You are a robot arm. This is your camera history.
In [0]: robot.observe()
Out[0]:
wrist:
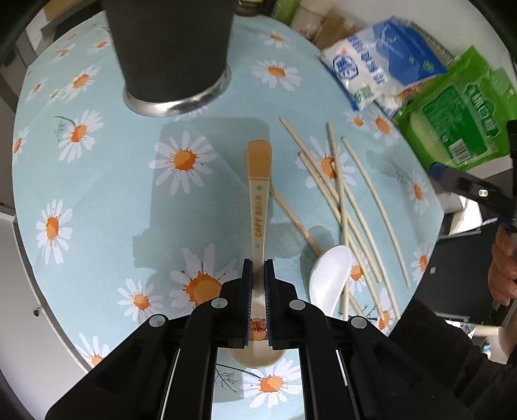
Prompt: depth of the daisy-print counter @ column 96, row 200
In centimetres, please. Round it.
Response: 13

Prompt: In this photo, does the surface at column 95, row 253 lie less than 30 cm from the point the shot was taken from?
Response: Yes.

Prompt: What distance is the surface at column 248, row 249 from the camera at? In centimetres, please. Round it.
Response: 15

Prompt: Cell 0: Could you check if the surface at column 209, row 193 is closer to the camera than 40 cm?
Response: Yes.

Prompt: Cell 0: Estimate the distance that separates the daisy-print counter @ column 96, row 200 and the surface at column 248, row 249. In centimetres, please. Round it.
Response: 14

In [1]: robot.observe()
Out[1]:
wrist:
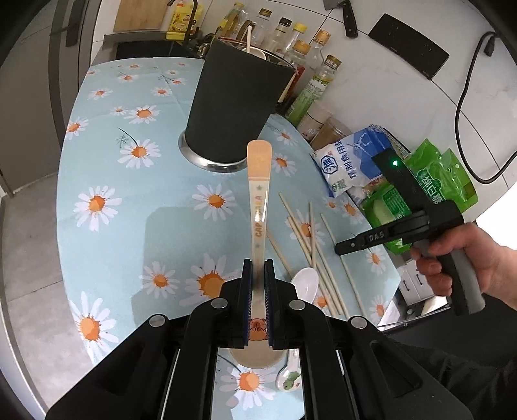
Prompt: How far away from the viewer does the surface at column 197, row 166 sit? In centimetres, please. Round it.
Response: 26

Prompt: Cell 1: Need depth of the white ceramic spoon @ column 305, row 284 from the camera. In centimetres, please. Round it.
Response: 20

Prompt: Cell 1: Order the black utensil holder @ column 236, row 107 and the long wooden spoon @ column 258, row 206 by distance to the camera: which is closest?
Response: long wooden spoon

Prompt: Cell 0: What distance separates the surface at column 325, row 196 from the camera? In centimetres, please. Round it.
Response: 17

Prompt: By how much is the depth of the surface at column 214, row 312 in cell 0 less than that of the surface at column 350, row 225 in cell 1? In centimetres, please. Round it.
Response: 26

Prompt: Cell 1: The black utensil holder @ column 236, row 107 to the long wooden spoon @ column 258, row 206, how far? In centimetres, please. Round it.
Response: 14

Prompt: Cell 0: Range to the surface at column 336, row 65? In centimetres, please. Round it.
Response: 20

